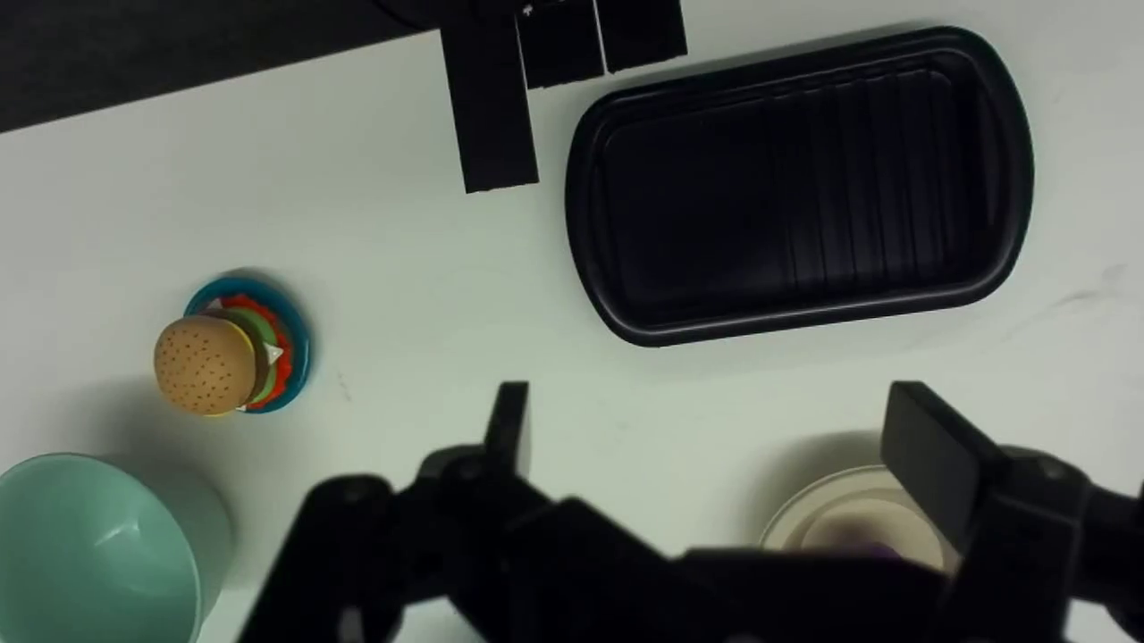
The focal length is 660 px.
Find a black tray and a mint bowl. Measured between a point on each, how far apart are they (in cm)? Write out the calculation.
Black tray: at (687, 223), depth ≈ 40.4 cm
Mint bowl: at (79, 553), depth ≈ 47.1 cm
Difference in the image plane ≈ 48.1 cm
Depth difference = 47.1 - 40.4 = 6.7 cm
Straight-line distance = √(difference in the image plane² + depth difference²) = √(48.1² + 6.7²) = 48.6 cm
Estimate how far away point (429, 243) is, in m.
0.441
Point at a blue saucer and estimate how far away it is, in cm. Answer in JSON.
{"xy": [297, 343], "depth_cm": 45.4}
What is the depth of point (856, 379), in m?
0.415
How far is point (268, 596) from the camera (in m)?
0.087
